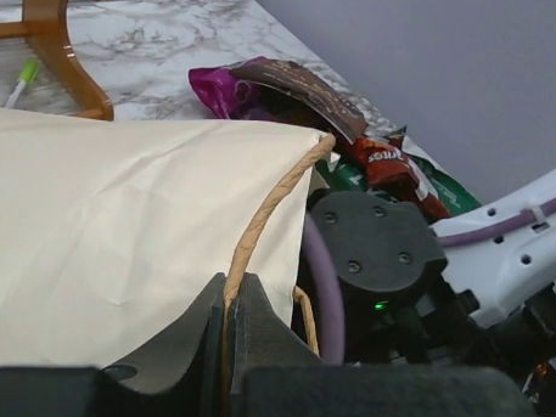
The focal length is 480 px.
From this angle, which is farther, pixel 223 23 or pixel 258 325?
pixel 223 23

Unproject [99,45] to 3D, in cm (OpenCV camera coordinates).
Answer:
(-24.8, -22.6, 65.5)

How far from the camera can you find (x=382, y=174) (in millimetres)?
579

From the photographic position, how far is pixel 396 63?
86.5cm

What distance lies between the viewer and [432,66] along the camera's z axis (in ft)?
2.714

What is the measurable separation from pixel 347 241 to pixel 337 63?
786 millimetres

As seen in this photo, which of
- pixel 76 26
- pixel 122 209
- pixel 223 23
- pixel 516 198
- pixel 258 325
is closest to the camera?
pixel 258 325

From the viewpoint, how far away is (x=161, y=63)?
0.688m

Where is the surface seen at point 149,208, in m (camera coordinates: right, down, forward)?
(-0.052, 0.000, 0.191)

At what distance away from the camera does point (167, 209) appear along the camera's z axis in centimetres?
18.9

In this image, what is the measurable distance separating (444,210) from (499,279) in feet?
1.133

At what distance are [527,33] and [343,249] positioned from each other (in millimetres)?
680

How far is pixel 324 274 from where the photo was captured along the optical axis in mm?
187

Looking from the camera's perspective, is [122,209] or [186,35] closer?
[122,209]

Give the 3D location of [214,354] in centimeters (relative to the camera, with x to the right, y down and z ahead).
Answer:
(-1.1, 2.6, 8.2)

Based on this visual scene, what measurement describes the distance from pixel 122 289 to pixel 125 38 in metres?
0.614

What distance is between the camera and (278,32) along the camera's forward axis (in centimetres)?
90.8

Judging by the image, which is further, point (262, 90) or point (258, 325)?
point (262, 90)

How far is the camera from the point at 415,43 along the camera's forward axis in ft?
2.731

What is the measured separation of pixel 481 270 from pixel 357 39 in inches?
28.21

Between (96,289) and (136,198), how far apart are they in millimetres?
42

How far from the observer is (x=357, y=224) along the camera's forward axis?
0.219 m

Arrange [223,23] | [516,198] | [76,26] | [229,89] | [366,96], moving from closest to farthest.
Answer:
[516,198] < [229,89] < [76,26] < [223,23] < [366,96]
